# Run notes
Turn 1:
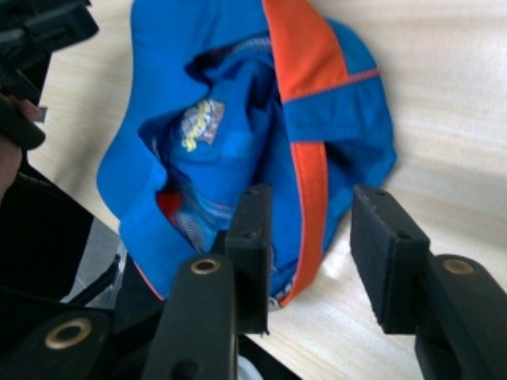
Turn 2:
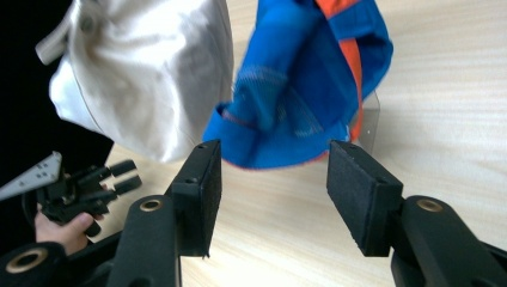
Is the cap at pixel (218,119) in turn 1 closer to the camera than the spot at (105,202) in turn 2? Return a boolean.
true
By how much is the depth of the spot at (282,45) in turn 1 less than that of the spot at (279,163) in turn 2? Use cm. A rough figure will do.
6 cm
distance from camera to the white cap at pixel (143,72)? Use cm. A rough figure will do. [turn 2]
22 cm
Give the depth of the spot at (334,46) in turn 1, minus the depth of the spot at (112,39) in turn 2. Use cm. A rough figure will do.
-6 cm
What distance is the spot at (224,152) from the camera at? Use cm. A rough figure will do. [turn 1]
18 cm
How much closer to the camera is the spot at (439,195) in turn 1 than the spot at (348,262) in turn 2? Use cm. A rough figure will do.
12 cm
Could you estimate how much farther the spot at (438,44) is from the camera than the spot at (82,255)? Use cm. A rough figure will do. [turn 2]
22 cm
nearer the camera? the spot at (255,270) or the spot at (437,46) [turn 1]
the spot at (255,270)
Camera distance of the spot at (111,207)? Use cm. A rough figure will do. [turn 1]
25 cm
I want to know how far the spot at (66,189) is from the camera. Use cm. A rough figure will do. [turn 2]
39 cm
